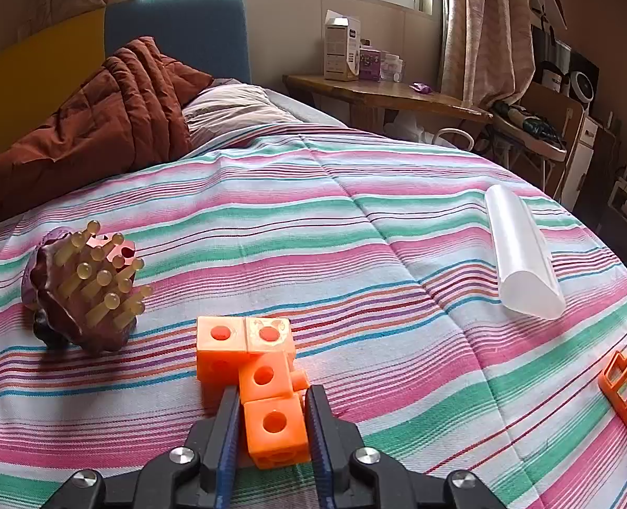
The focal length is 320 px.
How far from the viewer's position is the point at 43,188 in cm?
25.2

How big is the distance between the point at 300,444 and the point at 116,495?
5.9 cm

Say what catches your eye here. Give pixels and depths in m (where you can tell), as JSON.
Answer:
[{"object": "dark bristle brush", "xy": [91, 288], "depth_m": 0.113}, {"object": "clear tube", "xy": [523, 253]}]

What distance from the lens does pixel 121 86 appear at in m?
0.336

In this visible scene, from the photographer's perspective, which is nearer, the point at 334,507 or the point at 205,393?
the point at 334,507

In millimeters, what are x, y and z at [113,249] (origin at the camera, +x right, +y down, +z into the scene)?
(-98, -6, 137)

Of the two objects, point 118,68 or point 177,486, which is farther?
point 118,68

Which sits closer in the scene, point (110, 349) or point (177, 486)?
point (177, 486)

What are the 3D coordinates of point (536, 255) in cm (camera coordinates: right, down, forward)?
(15.7, -0.7, 18.5)

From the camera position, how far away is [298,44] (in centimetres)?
103.6

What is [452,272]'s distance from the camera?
195 millimetres

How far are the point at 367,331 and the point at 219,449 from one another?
100 millimetres

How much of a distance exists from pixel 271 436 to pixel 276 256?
123mm

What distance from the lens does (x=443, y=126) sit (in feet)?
2.872

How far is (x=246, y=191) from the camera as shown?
0.866 ft

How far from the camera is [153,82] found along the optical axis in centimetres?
37.3

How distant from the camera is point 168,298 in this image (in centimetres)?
16.4

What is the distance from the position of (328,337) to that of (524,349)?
0.117 metres
